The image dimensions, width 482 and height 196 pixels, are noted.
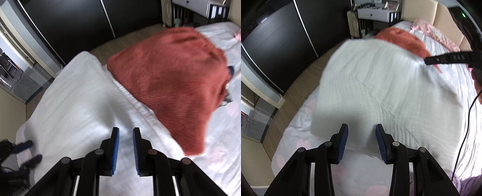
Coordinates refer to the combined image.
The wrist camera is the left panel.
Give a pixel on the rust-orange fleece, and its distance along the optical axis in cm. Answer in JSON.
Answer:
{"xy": [173, 80], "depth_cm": 16.4}

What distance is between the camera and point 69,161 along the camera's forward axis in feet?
0.220

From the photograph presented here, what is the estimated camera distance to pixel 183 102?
0.475 ft

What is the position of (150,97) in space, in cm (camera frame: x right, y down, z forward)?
(4.8, -0.1, 17.4)

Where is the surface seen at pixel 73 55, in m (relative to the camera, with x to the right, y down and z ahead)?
(-0.598, -0.530, 1.247)

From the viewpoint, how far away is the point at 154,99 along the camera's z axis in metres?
0.169

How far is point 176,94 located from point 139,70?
0.286 feet

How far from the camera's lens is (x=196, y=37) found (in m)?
0.215

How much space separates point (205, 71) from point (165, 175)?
0.191 metres

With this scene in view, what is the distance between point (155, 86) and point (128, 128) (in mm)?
88

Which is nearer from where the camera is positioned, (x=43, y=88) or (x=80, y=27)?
(x=80, y=27)

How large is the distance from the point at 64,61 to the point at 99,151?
1.451 m

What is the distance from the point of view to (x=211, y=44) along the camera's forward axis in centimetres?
20.7

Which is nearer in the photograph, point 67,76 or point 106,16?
point 67,76

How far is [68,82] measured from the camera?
194mm

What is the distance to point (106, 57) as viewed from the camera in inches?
45.87

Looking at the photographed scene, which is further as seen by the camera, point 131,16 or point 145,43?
point 131,16
